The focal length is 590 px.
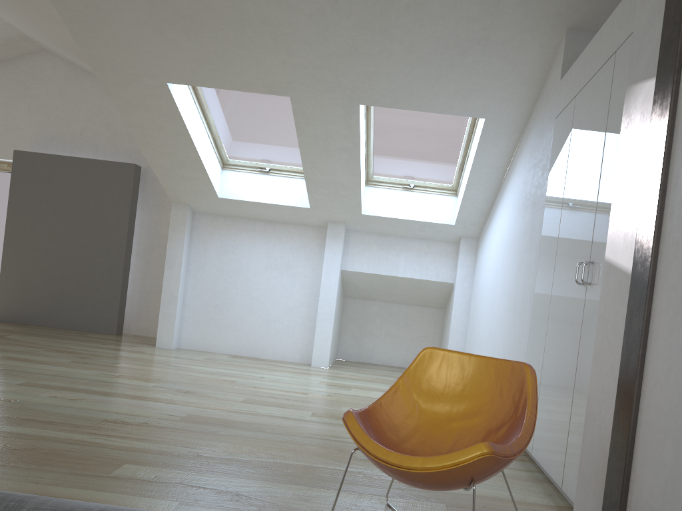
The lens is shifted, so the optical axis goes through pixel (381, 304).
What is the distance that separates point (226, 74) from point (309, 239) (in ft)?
8.44

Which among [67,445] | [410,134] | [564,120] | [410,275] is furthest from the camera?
[410,275]

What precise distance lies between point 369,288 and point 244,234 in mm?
1679

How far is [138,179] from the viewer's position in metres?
7.78

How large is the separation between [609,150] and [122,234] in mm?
6581

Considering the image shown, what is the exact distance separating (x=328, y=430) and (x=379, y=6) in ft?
9.38

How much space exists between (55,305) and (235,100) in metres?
4.00

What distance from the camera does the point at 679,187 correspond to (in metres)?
1.71

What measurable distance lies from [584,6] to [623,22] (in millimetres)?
1129

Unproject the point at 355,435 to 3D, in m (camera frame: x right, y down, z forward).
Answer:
(-0.10, 0.47, 2.12)

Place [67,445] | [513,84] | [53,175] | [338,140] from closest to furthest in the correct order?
1. [67,445]
2. [513,84]
3. [338,140]
4. [53,175]

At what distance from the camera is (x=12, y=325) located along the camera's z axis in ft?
24.5

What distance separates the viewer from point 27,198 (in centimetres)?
769

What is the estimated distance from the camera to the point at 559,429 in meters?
3.08

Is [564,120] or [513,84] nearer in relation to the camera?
[564,120]

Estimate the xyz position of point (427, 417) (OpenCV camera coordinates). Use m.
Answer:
(0.19, 0.48, 2.49)

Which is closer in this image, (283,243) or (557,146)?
(557,146)

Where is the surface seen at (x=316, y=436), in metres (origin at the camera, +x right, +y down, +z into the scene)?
(-0.41, 0.82, 3.69)

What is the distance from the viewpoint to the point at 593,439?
2163mm

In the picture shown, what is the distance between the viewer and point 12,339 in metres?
6.27

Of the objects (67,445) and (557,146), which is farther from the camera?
(557,146)

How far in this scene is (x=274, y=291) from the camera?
710cm

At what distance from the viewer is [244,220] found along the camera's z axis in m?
7.10
